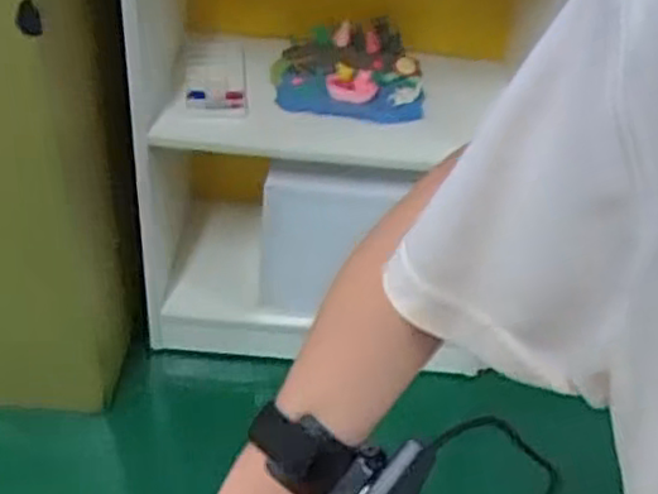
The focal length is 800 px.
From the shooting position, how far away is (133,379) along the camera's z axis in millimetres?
1565

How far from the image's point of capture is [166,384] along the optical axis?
61.90 inches

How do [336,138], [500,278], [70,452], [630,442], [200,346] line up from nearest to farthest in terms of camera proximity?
1. [630,442]
2. [500,278]
3. [336,138]
4. [70,452]
5. [200,346]

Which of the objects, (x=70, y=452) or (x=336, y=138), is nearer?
(x=336, y=138)

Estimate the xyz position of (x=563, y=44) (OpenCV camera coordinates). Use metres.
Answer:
(0.077, -0.067, 0.255)

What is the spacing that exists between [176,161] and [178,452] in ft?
1.639

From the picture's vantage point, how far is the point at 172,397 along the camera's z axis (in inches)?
57.81

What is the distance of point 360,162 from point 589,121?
39.92 inches

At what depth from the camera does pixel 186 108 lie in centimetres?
119.5

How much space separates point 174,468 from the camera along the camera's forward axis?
4.568 feet

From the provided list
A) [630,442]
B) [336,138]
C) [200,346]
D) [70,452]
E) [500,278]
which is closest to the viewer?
[630,442]

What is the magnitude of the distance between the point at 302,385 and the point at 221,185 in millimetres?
990

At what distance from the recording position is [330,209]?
1.302 m

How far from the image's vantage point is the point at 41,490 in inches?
53.05

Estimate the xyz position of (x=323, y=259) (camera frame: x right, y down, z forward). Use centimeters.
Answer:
(-0.7, 1.9, 138.2)

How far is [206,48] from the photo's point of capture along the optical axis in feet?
4.681

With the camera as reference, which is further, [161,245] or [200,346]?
[200,346]

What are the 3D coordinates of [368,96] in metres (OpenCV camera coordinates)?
(0.064, -0.245, 1.279)

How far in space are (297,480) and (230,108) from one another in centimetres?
88.4

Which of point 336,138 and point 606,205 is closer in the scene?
point 606,205

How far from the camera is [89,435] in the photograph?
1.386 m

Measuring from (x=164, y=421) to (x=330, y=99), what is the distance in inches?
24.66

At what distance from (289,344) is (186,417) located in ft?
0.724
